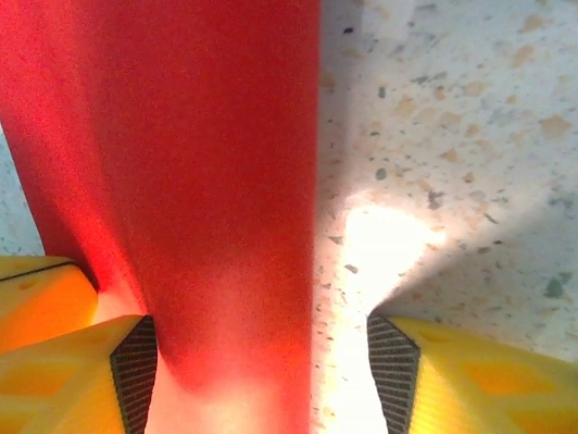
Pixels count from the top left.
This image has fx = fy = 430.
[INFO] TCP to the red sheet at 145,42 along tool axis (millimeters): 7
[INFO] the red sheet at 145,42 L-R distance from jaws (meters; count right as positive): -0.021
